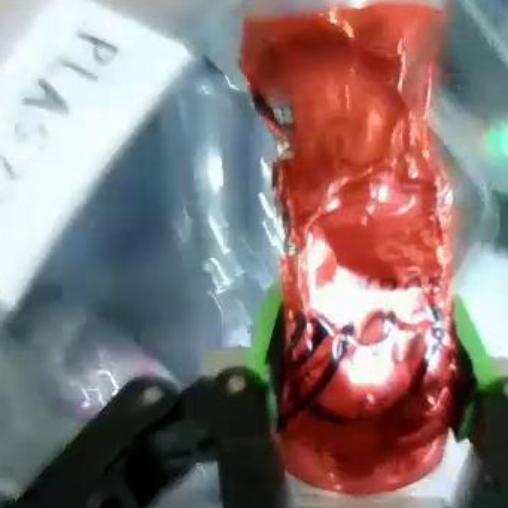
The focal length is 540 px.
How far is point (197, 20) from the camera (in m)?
0.309
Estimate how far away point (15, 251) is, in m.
0.185
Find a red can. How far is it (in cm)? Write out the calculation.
Location: (362, 255)
Endpoints: (284, 252), (451, 243)
Span in pixels = √((451 - 284)² + (252 - 243)²) = 167 px
Real span ≈ 3.9 cm
Distance = focal length × real span / span in pixels = 540 × 3.9 / 167 = 12.6 cm
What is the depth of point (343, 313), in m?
0.120
